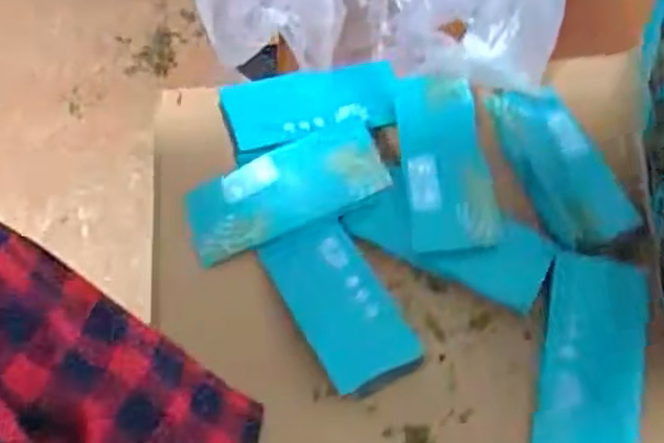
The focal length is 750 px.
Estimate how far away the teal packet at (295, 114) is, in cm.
52.5
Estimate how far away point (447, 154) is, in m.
0.492
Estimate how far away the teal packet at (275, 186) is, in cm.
49.8
